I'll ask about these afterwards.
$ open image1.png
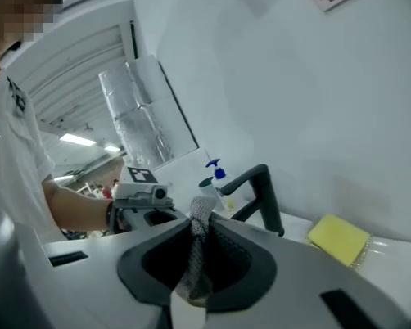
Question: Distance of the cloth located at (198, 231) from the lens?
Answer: 9.8 centimeters or so.

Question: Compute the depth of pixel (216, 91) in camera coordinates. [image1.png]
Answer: It's 35.3 centimeters away.

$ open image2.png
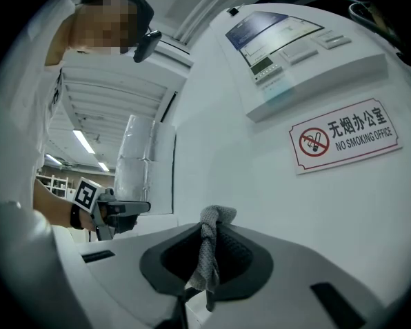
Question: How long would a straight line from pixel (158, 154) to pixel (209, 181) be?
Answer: I get 47.7 centimeters.

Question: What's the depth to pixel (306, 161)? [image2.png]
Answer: 16.5 centimeters, roughly.

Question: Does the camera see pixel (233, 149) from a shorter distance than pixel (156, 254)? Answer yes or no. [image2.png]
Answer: No.

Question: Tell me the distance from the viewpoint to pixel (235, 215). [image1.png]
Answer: 22.2 centimeters from the camera.

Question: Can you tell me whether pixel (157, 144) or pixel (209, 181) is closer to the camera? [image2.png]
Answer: Going with pixel (209, 181).

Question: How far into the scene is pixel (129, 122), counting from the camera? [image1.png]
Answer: Somewhere near 56.8 centimeters.

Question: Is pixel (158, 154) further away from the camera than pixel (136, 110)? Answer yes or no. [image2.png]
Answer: No.

